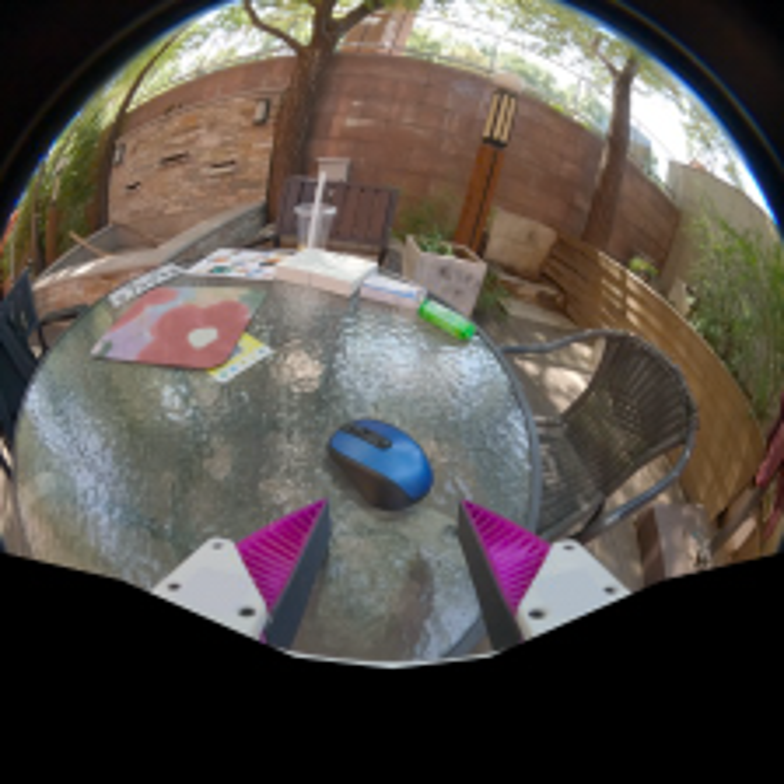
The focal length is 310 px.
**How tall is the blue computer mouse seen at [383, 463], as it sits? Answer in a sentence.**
I'd say 3.0cm.

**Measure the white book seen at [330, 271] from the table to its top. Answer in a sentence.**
It stands 3.2cm high.

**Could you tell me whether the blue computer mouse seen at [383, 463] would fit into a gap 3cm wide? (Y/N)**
N

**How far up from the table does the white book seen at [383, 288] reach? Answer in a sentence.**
I'd say 2.3cm.

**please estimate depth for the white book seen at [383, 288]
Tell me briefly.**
Maybe 48.3cm.

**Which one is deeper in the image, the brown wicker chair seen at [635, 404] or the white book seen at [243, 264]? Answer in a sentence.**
The brown wicker chair is further away.

